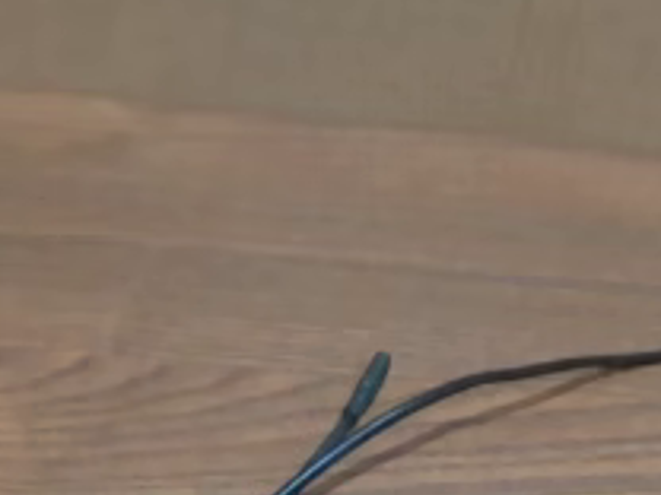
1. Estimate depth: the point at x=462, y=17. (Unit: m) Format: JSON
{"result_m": 0.599}
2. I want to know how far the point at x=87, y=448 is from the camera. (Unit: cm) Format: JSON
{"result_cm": 35.2}
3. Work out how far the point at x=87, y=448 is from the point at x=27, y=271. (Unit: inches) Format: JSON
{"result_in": 4.6}
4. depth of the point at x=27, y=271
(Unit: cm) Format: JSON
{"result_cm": 44.0}
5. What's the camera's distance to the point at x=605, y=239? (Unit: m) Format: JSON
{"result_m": 0.541}
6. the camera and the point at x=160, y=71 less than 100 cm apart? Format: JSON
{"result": true}
